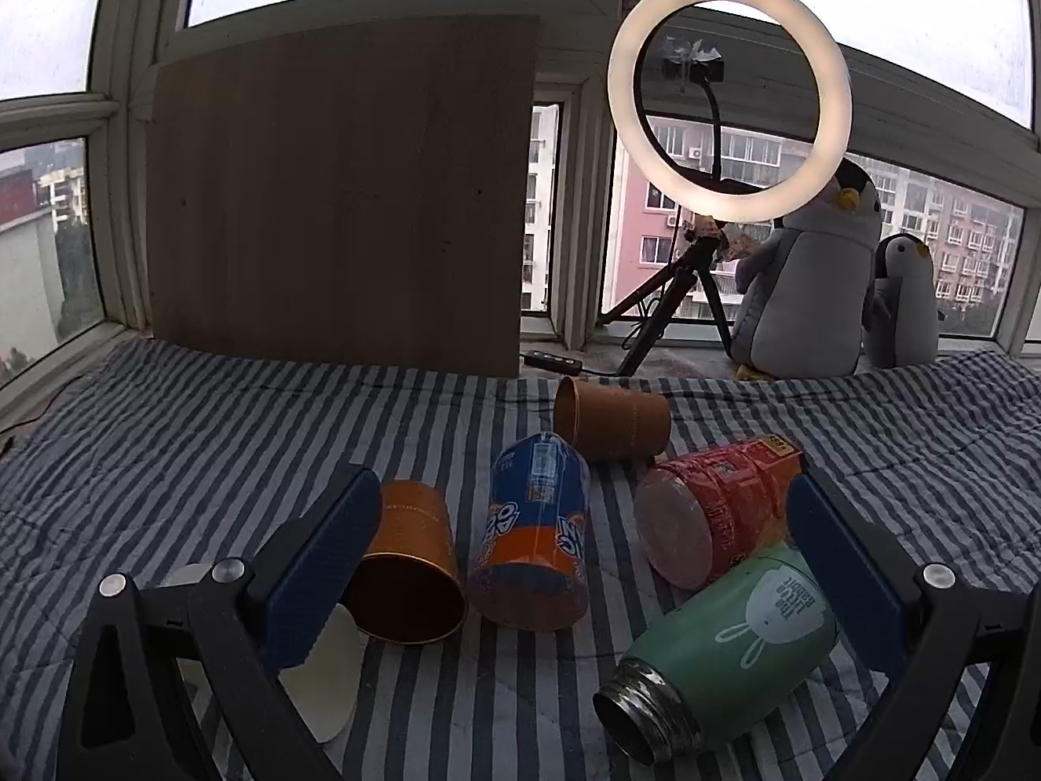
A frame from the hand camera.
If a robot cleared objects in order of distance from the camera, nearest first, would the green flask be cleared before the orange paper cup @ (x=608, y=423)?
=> yes
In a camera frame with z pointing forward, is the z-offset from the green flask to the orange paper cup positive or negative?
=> positive
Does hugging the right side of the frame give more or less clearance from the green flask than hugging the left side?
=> less
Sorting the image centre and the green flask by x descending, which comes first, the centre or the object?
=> the object
